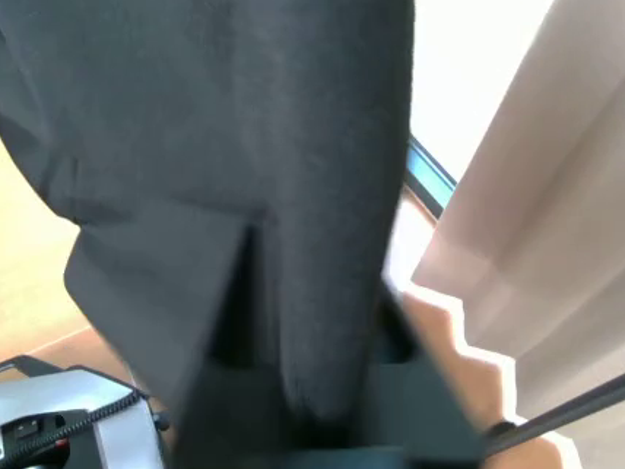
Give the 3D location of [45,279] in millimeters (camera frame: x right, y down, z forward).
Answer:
(-732, 125, 1207)

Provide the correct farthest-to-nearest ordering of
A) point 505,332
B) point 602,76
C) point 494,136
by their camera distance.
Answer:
1. point 505,332
2. point 494,136
3. point 602,76

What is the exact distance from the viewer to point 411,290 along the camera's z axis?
133.7 centimetres

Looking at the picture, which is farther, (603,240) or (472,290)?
(472,290)

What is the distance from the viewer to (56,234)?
128.8cm

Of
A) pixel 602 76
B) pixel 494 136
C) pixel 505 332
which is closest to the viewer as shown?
pixel 602 76

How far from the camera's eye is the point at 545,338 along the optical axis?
1068mm

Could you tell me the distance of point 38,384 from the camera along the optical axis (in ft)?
2.740

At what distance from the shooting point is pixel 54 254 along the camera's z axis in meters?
1.252

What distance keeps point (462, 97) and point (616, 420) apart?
0.811 meters

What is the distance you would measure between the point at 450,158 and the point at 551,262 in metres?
0.558

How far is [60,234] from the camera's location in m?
1.290

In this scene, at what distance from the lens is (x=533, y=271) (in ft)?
3.270

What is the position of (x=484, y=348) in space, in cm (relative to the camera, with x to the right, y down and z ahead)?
(43.5, 29.5, 125.3)

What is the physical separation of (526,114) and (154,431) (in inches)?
34.20

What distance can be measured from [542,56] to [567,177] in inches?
8.10

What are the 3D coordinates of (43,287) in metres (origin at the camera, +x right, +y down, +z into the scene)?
(-0.734, 0.144, 1.195)

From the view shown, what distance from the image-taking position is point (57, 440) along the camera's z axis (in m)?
0.798

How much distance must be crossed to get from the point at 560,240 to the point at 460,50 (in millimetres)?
566

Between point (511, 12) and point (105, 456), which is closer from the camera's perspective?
point (105, 456)

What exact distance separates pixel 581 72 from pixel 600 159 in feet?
0.455

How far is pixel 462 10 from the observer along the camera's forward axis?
116.4 cm
